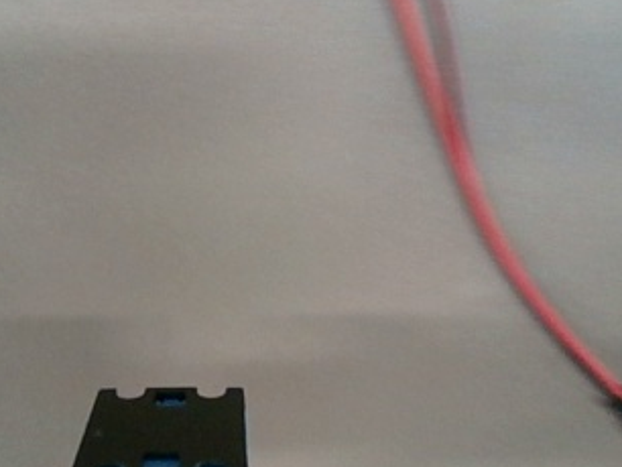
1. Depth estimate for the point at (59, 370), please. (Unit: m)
0.213 metres
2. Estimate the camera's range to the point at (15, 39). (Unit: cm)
18.7 centimetres
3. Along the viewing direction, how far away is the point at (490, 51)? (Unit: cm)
19.9 centimetres
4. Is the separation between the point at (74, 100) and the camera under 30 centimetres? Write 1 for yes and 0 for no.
1
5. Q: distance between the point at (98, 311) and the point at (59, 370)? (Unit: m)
0.021 metres
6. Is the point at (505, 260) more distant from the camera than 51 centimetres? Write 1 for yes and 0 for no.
0
